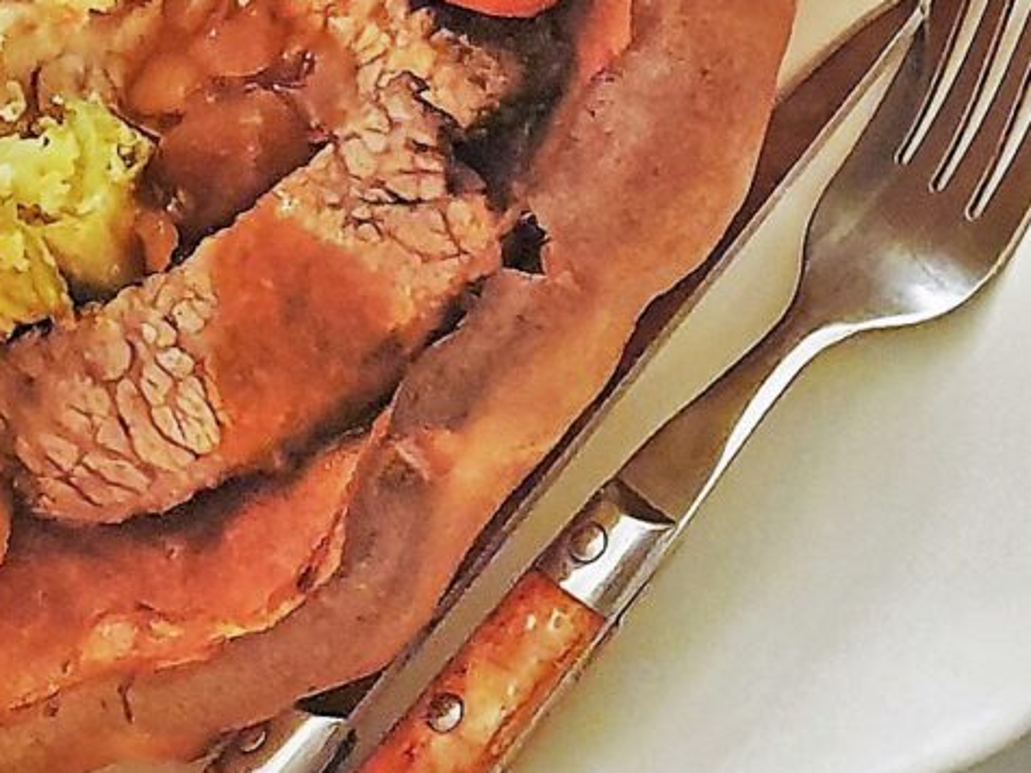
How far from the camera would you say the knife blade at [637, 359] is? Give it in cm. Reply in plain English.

From the viewpoint of this photo, the knife blade at [637, 359] is 44.6 centimeters away.

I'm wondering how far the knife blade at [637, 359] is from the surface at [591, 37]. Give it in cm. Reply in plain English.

The 3D distance between the surface at [591, 37] and the knife blade at [637, 359] comes to 4.5 centimeters.

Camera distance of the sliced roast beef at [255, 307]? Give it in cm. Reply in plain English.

In this image, the depth of the sliced roast beef at [255, 307] is roughly 43.1 centimeters.

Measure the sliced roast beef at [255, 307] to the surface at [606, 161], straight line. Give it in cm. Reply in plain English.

Measured point to point, the sliced roast beef at [255, 307] and the surface at [606, 161] are 4.4 centimeters apart.

